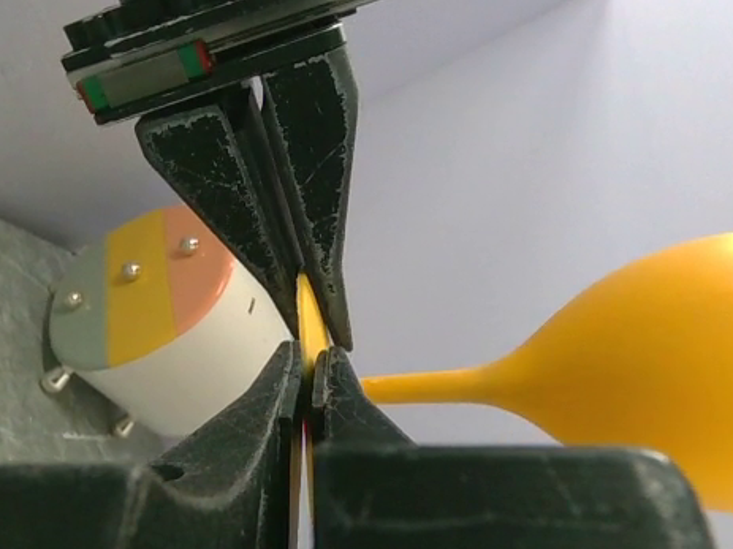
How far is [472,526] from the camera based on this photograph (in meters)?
0.03

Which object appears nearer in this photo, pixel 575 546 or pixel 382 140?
pixel 575 546

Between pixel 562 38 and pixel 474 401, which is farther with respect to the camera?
pixel 562 38

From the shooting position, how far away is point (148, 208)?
920 millimetres

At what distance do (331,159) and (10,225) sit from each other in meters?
0.72

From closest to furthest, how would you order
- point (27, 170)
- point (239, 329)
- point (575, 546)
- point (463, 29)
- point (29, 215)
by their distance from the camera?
point (575, 546) < point (239, 329) < point (27, 170) < point (29, 215) < point (463, 29)

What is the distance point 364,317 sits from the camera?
2.845ft

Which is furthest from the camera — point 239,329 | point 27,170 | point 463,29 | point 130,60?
point 463,29

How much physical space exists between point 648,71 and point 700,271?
80.9 cm

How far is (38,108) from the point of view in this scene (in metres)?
0.65

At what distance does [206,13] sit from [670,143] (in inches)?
33.13

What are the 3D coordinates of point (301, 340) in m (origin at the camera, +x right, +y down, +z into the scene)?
(-0.015, 0.016, 0.146)

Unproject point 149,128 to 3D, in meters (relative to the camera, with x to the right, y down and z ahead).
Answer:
(-0.056, -0.037, 0.158)

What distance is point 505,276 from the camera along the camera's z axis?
846 mm

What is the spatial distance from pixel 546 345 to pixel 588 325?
0.01m

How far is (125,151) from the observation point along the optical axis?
77.8 centimetres

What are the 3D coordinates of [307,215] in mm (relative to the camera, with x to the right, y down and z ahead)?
(-17, -17, 176)

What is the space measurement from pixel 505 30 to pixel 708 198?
36.4 cm

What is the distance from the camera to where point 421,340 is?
33.31 inches

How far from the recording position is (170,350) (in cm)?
63.0

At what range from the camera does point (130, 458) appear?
76.7cm

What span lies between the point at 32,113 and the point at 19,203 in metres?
0.17

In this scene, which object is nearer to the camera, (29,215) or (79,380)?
(79,380)
